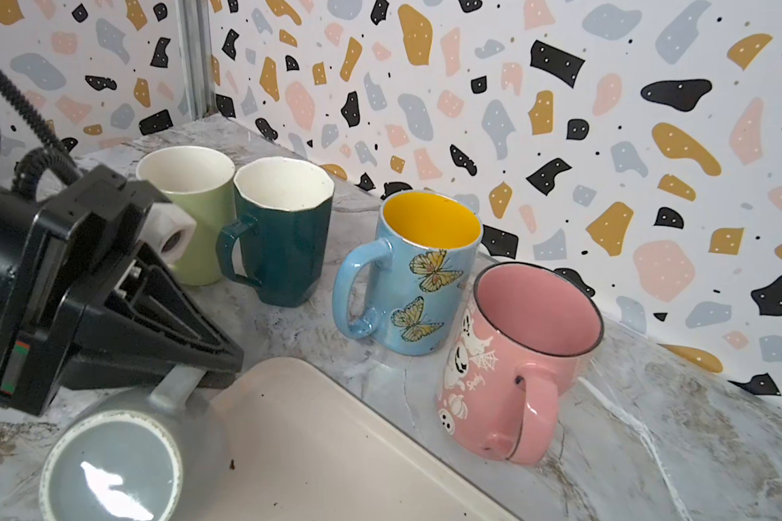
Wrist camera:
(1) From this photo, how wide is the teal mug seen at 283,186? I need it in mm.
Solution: 77 millimeters
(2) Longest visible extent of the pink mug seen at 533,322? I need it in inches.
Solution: 5.3 inches
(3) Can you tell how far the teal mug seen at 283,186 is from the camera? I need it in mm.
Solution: 425 millimeters
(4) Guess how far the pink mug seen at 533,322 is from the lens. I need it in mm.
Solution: 343 millimeters
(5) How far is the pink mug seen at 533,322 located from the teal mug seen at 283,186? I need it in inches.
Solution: 9.6 inches
